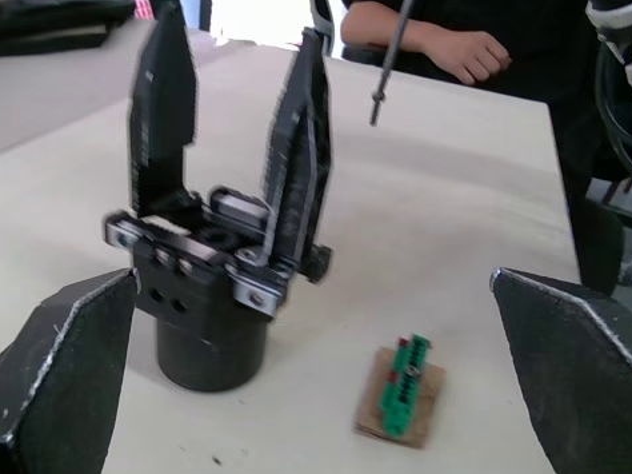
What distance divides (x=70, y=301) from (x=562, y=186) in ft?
1.45

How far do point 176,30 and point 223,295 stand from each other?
3.51 inches

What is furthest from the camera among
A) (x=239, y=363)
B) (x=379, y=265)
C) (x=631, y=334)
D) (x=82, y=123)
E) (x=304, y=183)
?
(x=82, y=123)

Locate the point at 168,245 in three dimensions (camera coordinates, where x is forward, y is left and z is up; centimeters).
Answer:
(17.9, 5.2, -0.3)

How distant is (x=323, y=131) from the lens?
0.549 feet

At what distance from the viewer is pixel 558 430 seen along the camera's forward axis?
0.08 meters

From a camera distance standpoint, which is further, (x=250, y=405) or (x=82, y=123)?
(x=82, y=123)

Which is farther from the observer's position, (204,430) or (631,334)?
(204,430)

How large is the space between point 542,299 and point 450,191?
1.085 ft

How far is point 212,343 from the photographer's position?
0.19 m

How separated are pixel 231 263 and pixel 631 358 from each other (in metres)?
0.13

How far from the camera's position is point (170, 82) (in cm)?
17.3

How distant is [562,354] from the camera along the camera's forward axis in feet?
0.26

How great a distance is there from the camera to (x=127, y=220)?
0.629 ft

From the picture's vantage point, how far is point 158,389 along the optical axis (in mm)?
208

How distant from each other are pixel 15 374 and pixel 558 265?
0.33 meters

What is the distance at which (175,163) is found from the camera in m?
0.20

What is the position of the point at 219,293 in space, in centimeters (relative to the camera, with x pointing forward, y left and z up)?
(17.4, 3.3, -1.9)

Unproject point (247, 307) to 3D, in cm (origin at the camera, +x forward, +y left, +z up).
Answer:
(18.9, 2.6, -2.6)

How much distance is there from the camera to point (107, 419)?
0.08 metres

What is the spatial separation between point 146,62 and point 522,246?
269 mm

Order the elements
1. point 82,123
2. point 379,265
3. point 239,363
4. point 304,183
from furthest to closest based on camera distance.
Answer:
point 82,123
point 379,265
point 239,363
point 304,183
